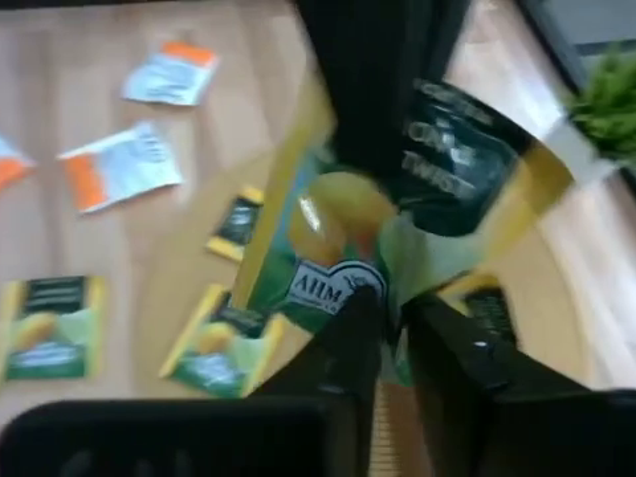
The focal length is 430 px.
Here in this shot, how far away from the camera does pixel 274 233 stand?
0.348 feet

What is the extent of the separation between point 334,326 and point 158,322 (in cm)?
28.3

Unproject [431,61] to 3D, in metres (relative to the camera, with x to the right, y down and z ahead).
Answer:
(0.024, -0.037, 0.089)

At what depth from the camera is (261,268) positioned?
10.8cm

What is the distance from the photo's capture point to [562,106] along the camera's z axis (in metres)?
0.472

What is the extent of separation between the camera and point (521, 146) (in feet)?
0.287

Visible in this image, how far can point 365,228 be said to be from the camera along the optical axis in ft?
0.322

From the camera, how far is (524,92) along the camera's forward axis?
475mm

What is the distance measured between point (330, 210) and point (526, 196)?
43mm

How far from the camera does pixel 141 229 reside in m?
0.364

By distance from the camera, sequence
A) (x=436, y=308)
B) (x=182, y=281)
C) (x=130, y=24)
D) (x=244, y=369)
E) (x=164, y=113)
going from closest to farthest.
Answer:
(x=436, y=308) < (x=244, y=369) < (x=182, y=281) < (x=164, y=113) < (x=130, y=24)

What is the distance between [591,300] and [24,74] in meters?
0.562

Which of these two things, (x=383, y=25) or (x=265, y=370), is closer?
(x=383, y=25)

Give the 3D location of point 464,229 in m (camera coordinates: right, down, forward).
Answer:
(0.032, -0.002, 0.091)

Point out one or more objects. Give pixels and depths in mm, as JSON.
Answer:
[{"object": "green-and-yellow sachet", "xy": [372, 225], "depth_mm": 97}]

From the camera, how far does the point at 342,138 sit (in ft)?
0.315

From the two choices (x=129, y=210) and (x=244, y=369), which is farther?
(x=129, y=210)

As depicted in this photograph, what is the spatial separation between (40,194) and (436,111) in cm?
37.4
